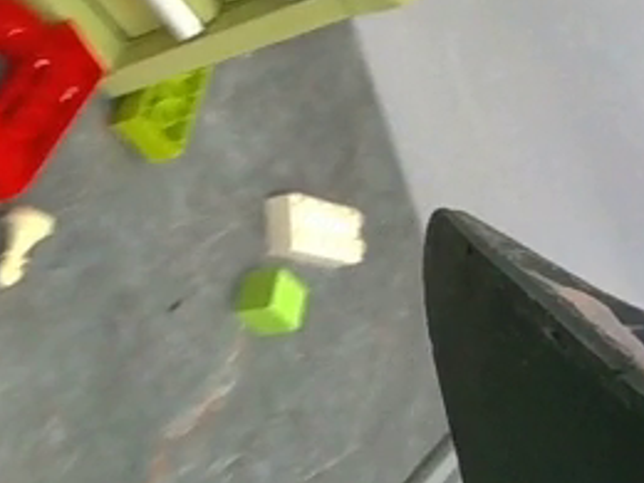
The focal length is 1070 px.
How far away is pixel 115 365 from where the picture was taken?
1.637 feet

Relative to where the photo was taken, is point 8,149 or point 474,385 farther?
point 8,149

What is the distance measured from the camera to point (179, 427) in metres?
0.53

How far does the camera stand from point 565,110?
724 millimetres

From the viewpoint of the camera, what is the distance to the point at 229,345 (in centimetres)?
56.8

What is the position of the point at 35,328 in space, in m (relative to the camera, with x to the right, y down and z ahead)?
(-0.125, 0.038, 0.462)

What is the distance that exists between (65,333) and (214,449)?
0.11m

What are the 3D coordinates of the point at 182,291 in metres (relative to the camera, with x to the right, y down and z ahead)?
(-0.072, 0.025, 0.544)

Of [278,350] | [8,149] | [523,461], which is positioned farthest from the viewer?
[278,350]

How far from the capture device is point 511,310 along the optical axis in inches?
4.79

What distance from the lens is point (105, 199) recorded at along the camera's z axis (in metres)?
0.51

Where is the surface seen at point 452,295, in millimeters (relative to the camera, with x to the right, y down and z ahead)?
(16, 6, 141)

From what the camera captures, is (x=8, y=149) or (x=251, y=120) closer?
(x=8, y=149)

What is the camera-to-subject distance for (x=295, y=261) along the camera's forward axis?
24.45 inches

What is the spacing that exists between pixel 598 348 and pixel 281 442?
1.639 feet

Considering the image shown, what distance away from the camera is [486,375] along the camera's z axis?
0.13m

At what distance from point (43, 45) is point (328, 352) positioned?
0.26 metres

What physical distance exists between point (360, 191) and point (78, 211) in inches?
9.80

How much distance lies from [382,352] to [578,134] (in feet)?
0.63

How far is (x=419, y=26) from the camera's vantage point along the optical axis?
2.457 feet

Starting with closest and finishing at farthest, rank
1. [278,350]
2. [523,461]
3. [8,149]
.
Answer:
1. [523,461]
2. [8,149]
3. [278,350]

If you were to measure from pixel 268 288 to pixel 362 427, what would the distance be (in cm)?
12.8

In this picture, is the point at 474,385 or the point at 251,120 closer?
the point at 474,385
